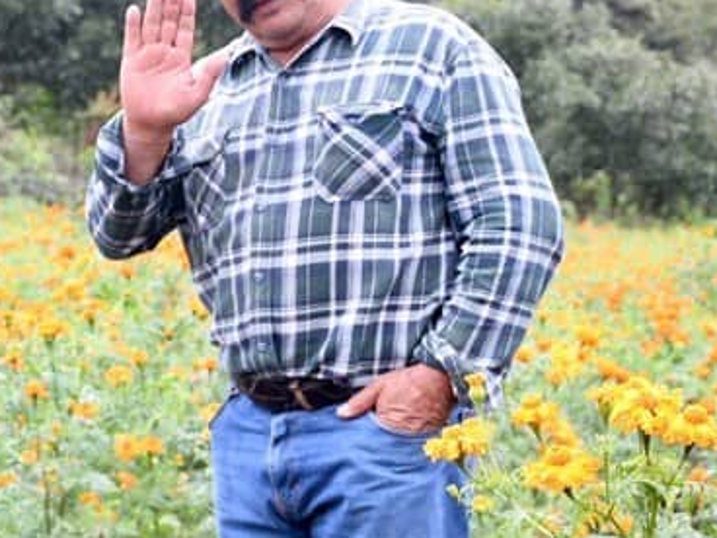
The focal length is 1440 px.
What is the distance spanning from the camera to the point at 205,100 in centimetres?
236

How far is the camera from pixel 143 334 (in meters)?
3.86

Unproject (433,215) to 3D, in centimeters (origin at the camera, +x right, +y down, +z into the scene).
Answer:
(12, -9, 232)

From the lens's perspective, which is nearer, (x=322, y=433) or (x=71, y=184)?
(x=322, y=433)

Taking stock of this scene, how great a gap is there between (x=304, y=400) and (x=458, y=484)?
10.7 inches

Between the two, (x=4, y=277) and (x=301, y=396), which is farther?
(x=4, y=277)

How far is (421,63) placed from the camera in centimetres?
233

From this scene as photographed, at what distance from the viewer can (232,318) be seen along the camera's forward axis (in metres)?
2.37

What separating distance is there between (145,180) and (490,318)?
2.12 ft

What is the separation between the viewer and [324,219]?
228cm

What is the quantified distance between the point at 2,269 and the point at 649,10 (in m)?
29.6

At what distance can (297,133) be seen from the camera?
234 centimetres

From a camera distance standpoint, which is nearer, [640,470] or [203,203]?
[640,470]

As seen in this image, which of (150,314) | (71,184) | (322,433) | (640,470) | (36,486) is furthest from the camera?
(71,184)

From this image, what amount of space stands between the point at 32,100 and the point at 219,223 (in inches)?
668

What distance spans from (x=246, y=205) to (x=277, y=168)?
0.08 m

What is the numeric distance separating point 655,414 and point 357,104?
2.59ft

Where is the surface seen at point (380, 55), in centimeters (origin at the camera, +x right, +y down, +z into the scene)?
(4, -35, 235)

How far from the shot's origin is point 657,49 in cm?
3246

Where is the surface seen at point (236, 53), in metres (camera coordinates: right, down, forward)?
(-0.21, -0.37, 2.48)

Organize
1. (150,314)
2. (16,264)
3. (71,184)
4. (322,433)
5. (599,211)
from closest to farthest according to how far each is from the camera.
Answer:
(322,433), (150,314), (16,264), (71,184), (599,211)

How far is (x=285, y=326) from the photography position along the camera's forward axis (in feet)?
7.50

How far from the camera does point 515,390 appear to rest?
4.20 meters
